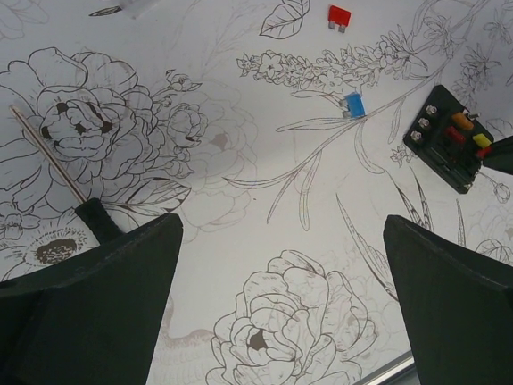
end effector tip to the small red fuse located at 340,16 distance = 21.9 centimetres.
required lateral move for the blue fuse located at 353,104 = Right.
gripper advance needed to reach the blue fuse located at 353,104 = 15.7 centimetres.
